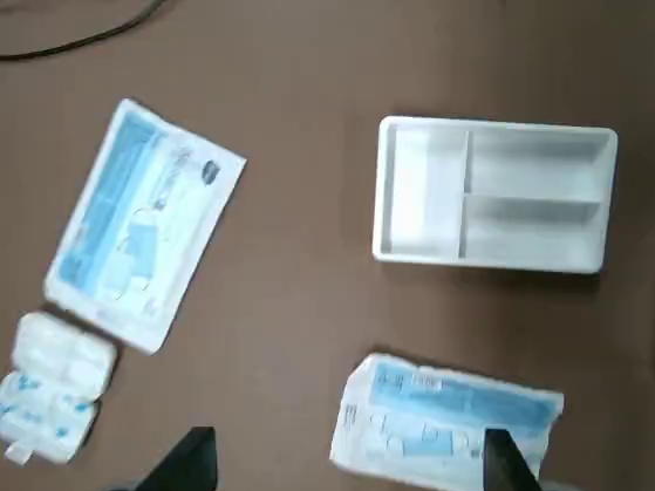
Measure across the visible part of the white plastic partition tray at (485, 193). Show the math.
Actual span ≈ 23.9 cm
Edge pixels: (376, 187), (610, 201)
Apparent span = √((610 - 376)² + (201 - 187)²) = 234 px
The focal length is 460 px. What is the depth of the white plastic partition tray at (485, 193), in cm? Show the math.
Distance from the camera = focal length · actual span / apparent span = 460 · 23.9 / 234 = 47.0 cm
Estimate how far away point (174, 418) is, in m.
0.54
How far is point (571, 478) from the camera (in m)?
0.53
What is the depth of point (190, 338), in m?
0.53
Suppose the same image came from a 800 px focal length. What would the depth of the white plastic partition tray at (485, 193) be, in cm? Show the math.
Distance from the camera = focal length · actual span / apparent span = 800 · 23.9 / 234 = 81.7 cm
